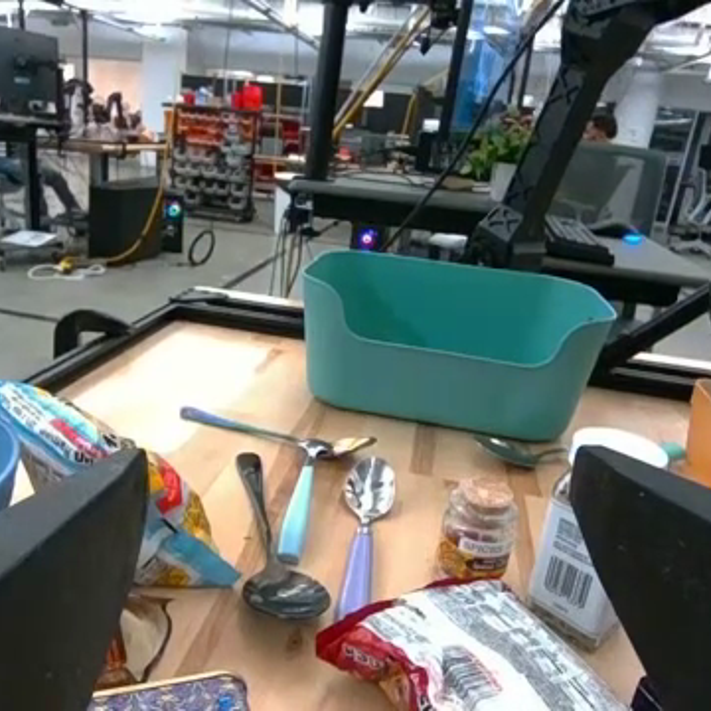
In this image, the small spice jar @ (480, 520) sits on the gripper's right.
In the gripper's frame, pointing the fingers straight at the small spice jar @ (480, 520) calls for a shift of 3.5 in right and 5.9 in down.
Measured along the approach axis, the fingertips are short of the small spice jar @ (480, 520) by 8.3 in.
